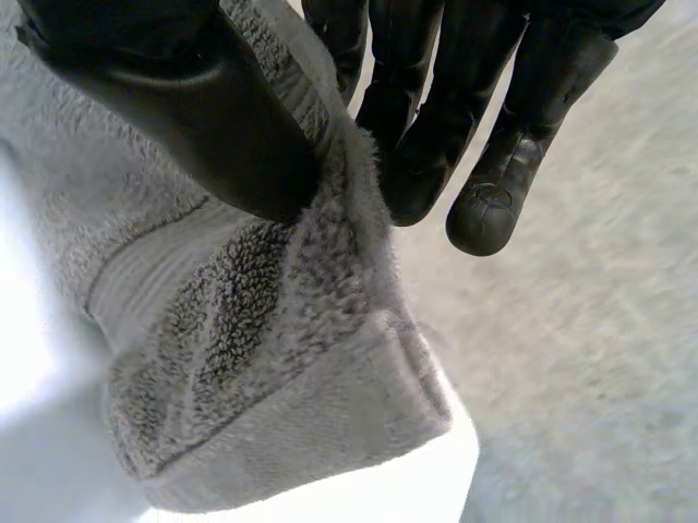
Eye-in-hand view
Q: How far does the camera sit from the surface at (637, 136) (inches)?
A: 22.7
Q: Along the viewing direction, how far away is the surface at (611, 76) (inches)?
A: 22.8
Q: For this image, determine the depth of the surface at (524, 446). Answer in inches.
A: 28.1
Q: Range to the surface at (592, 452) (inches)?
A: 26.2
